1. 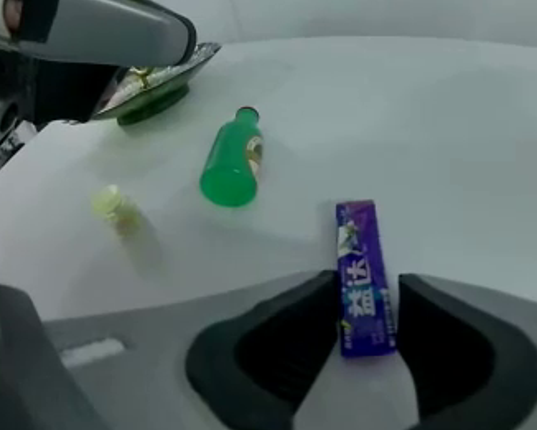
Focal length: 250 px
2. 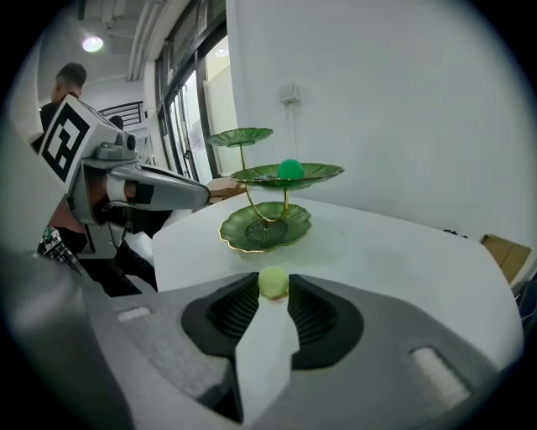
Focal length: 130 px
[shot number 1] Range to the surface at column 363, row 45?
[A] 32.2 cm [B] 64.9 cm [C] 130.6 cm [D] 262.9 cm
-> [A]
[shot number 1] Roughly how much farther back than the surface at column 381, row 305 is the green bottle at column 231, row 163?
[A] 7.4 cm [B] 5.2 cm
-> [B]
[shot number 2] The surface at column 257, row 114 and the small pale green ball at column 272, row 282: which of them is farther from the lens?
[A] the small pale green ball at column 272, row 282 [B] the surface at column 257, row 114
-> [B]
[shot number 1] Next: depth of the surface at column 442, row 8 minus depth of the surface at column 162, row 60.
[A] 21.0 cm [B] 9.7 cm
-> [A]
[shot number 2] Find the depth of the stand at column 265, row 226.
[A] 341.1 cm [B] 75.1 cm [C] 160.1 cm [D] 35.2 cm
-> [D]
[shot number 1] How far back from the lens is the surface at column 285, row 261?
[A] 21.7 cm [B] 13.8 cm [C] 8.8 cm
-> [B]
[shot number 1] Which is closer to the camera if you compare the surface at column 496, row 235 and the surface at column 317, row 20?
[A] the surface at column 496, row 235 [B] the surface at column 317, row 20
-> [A]
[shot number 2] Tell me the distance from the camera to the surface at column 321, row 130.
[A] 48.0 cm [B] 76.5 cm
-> [A]
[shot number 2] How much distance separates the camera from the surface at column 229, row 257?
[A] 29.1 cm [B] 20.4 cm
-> [A]
